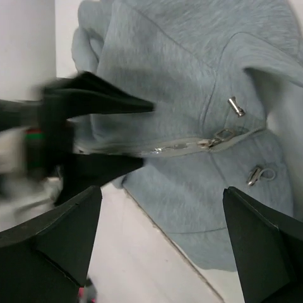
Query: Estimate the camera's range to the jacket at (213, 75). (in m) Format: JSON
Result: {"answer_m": 0.286}
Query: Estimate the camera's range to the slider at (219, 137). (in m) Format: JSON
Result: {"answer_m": 0.284}
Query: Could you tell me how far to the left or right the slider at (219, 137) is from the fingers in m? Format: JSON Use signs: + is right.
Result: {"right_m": 0.064}
